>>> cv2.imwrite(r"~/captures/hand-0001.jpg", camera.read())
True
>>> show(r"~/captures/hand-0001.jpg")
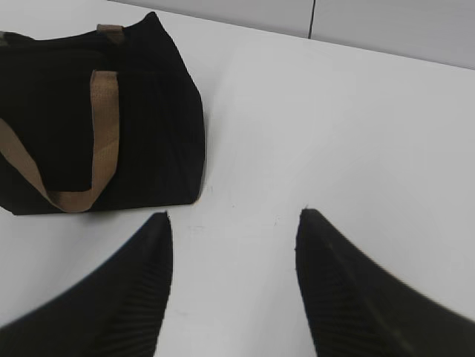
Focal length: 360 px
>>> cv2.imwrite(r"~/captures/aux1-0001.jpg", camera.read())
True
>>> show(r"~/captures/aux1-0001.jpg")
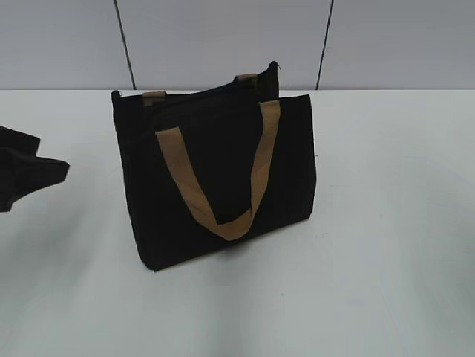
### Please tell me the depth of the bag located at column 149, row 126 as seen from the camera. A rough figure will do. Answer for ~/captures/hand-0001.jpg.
about 37 cm

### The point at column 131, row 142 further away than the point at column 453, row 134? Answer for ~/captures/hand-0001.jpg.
no

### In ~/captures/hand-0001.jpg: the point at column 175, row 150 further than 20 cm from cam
yes

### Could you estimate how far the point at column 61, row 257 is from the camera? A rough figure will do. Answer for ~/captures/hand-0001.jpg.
about 45 cm

